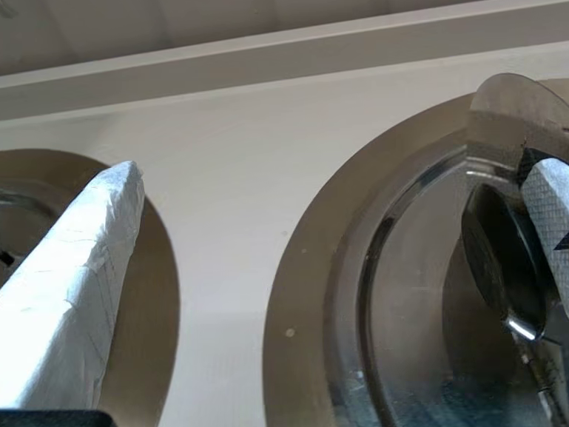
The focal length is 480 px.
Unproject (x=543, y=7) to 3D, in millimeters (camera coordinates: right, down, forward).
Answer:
(157, -125, 280)

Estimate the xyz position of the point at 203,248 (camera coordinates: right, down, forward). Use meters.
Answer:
(-0.042, 0.018, 0.247)

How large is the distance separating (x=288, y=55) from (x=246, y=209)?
12.1 centimetres

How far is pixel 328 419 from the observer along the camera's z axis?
0.573 ft

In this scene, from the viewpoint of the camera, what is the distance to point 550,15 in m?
0.28

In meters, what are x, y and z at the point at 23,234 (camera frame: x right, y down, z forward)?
(-0.148, 0.012, 0.270)

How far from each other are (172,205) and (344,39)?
0.15 metres

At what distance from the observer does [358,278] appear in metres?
0.21

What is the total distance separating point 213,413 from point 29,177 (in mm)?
199

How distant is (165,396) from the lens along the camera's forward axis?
204 mm

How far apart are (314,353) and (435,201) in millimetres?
98

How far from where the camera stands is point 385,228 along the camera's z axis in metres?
0.22

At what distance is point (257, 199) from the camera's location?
25.8 cm

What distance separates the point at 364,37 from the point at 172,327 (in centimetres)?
21.0

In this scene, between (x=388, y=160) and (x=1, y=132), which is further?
(x=1, y=132)

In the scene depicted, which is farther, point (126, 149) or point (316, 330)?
point (126, 149)

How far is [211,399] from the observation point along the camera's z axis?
0.20m

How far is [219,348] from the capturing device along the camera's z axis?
0.21 meters

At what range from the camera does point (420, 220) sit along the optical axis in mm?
228

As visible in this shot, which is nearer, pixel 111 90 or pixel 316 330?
pixel 316 330
